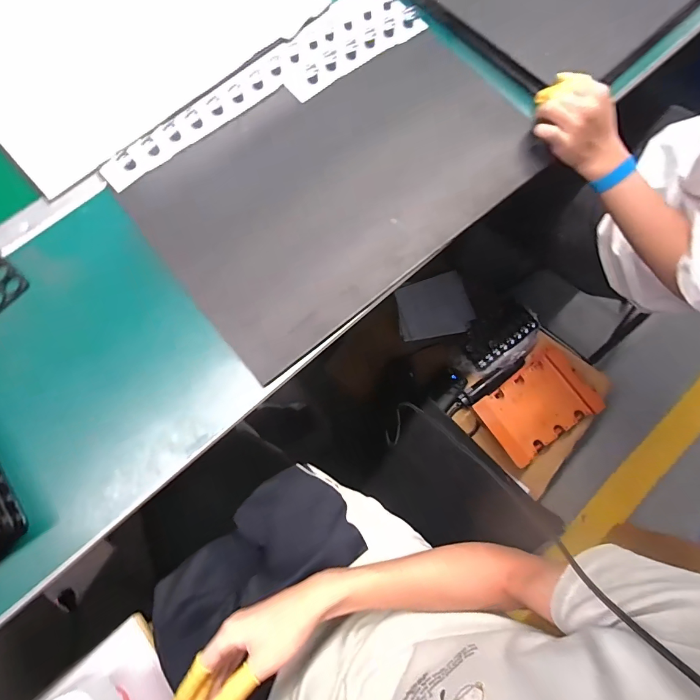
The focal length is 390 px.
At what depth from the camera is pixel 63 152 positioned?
519mm

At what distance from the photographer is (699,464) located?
1421mm

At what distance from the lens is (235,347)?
0.439 m

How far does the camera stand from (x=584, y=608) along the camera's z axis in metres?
0.327

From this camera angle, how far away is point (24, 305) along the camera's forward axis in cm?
45.1

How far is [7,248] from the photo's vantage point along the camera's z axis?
1.551 feet

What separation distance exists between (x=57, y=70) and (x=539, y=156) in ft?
2.234

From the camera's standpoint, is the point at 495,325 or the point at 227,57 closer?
the point at 227,57

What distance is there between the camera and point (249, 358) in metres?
0.433

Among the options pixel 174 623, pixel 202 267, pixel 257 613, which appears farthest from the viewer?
pixel 174 623

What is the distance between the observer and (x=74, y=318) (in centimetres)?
45.9

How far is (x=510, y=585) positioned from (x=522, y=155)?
0.517m

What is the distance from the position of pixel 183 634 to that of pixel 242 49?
81.5 centimetres

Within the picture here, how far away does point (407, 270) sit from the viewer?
0.459 metres

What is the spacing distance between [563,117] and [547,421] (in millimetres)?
645

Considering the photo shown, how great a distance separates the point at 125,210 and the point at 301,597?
502 millimetres

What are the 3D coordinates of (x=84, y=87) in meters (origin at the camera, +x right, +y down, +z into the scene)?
(-0.378, -0.374, 0.551)

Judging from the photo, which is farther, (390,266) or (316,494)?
(316,494)

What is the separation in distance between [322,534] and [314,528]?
13mm

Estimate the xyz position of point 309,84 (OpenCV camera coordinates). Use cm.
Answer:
(-5.6, -36.5, 53.2)

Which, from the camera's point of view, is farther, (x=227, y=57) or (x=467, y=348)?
(x=467, y=348)

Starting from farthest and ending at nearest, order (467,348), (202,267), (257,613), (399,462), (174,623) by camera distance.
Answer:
(467,348)
(399,462)
(174,623)
(202,267)
(257,613)

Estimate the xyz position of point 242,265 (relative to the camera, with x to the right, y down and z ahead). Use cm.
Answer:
(-12.8, -10.1, 46.0)
